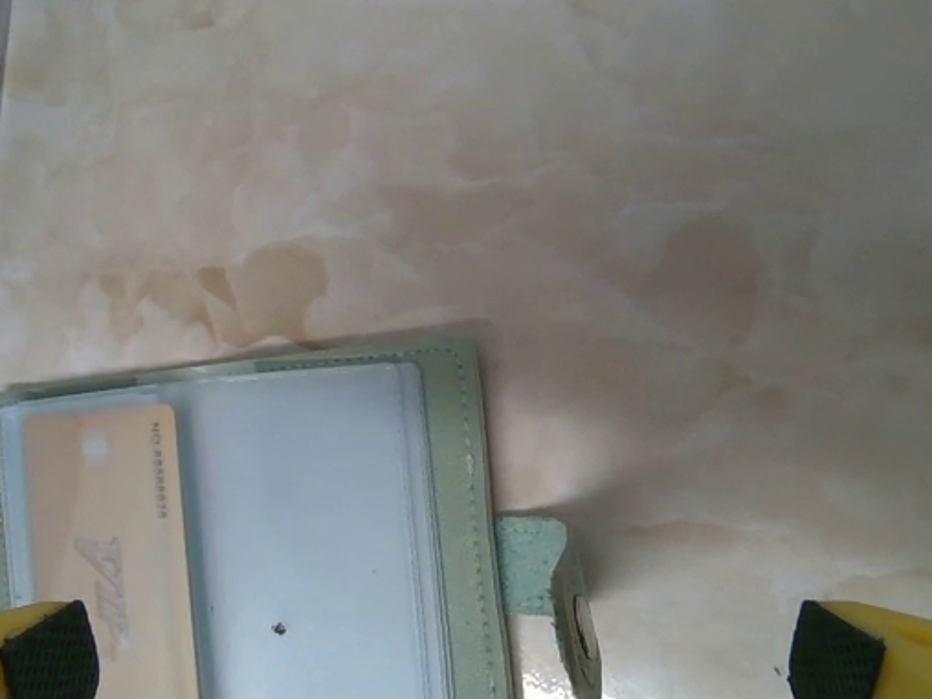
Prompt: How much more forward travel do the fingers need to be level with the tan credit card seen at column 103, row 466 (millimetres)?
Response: Close to 95 millimeters.

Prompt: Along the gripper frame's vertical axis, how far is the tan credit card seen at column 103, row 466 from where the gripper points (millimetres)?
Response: The gripper should go 37 millimeters down.

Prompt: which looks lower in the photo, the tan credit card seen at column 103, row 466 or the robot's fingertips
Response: The robot's fingertips are lower in the photo.

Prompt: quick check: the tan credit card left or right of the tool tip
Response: Easy: left.

